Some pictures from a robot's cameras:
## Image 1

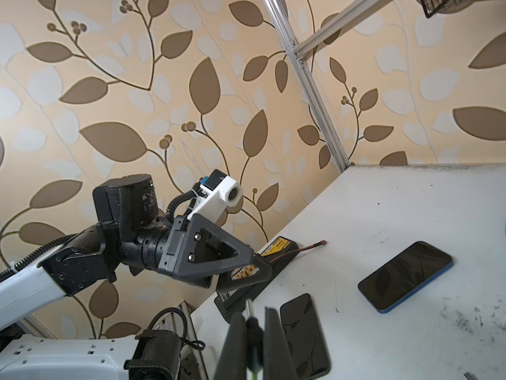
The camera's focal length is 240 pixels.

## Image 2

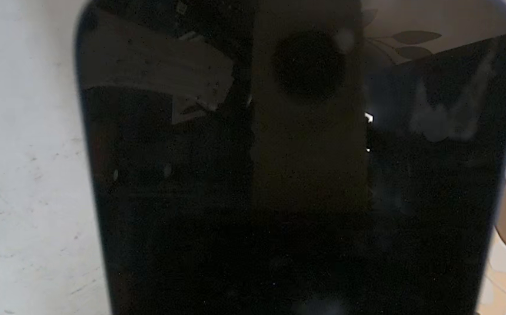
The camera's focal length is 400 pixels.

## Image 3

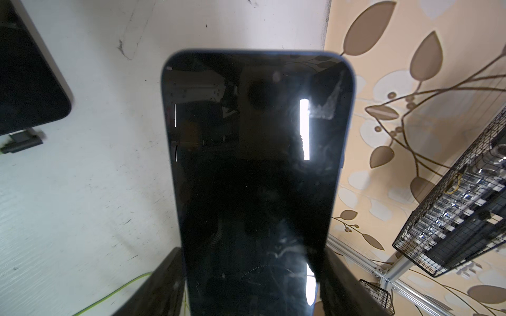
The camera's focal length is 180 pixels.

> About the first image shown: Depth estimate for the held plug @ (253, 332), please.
8.6 centimeters
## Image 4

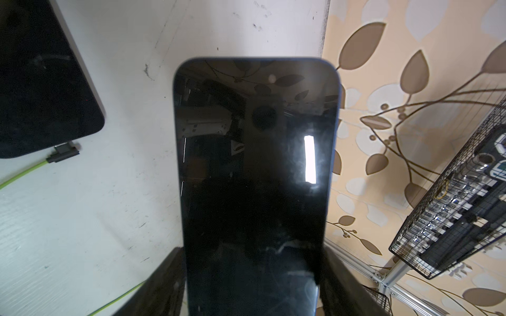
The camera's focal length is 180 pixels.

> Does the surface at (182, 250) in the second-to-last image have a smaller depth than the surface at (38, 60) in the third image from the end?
yep
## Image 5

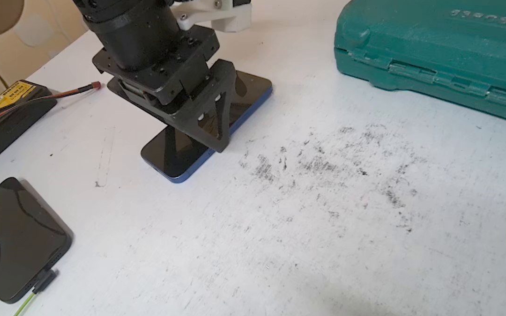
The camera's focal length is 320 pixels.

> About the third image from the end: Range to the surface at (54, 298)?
18.7 centimeters
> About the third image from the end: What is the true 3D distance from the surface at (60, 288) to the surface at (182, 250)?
21.8 centimeters
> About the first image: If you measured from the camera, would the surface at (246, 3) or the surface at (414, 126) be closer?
the surface at (414, 126)
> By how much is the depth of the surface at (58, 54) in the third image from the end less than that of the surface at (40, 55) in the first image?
41.6 centimeters
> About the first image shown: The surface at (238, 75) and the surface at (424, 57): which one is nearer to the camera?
the surface at (424, 57)
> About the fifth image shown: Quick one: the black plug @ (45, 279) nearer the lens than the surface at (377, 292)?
nope
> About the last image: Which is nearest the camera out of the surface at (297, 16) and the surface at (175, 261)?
the surface at (175, 261)
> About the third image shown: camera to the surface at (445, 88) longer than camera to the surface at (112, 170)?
yep
